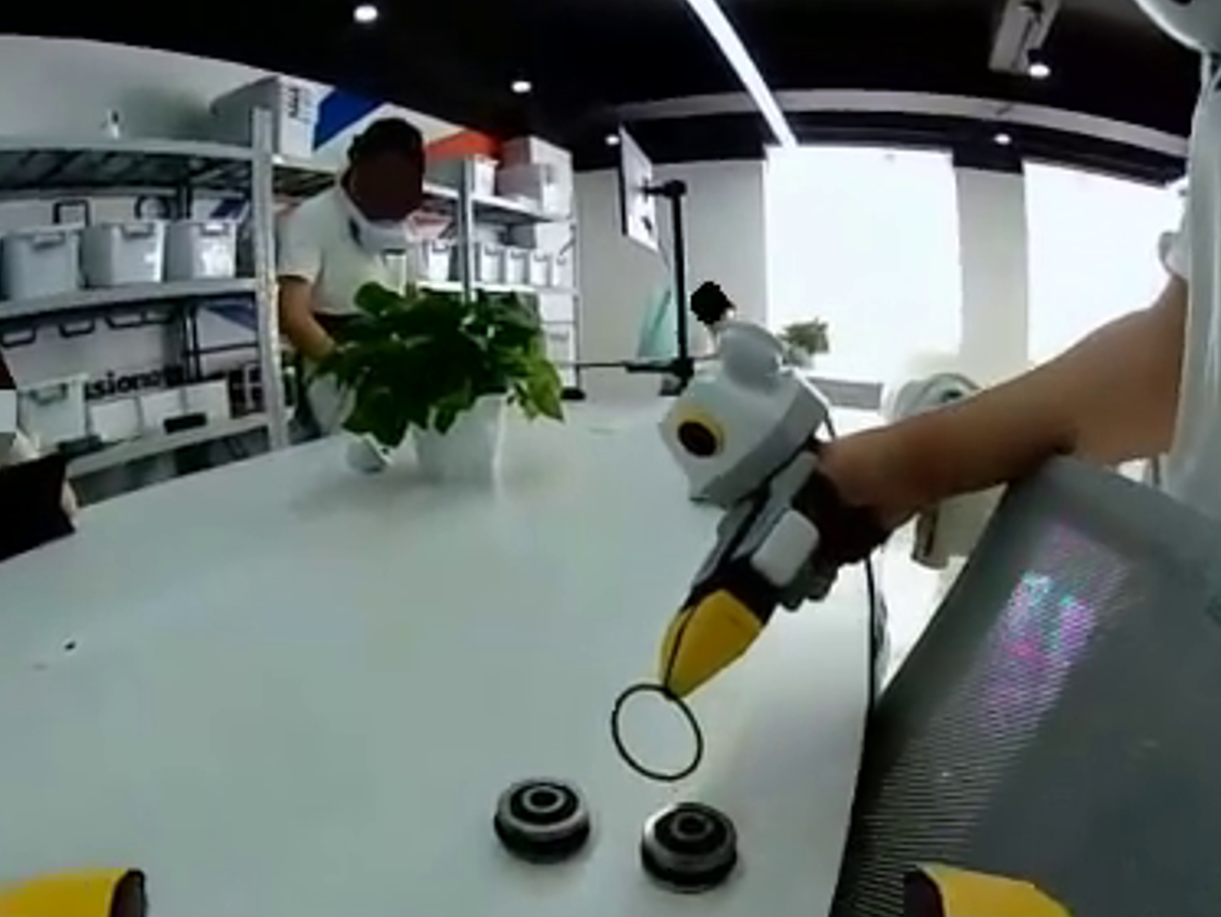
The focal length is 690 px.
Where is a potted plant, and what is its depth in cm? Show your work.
Pixel: (427, 365)
Opposite edges: (331, 374), (562, 396)
Apparent span = √((562 - 331)² + (396 - 374)²) = 232 px
Physical span ≈ 34.0 cm
Depth = focal length · physical span / apparent span = 690 · 34.0 / 232 = 101.1 cm
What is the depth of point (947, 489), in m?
0.35
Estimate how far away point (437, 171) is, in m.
3.63
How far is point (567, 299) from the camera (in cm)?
494.2
